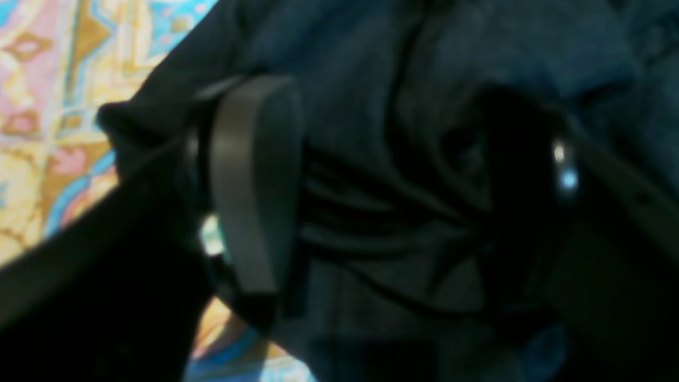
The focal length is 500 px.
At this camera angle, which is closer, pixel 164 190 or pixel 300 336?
pixel 164 190

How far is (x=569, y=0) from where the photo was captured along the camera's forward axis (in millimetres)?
131

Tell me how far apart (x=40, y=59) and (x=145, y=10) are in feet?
0.14

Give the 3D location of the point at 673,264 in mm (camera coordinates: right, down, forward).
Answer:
(42, 9, 60)

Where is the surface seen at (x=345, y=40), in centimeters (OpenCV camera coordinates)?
(0.2, -4.2, 13.6)

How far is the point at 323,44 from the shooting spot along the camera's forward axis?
136 millimetres

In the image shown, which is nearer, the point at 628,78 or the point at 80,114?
the point at 628,78

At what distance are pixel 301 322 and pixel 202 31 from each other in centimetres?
11.8

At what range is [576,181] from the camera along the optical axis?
80 mm

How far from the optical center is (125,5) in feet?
0.68

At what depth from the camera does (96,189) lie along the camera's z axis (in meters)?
0.18

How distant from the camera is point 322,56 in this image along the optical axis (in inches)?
5.29

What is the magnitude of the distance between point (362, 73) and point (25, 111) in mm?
140

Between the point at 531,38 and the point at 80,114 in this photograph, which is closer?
the point at 531,38

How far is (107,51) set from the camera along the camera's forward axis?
201mm

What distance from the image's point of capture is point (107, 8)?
20.7cm

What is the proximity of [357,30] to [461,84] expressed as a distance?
0.120 feet

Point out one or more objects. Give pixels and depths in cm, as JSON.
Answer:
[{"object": "t-shirt", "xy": [577, 50], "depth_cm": 12.8}]
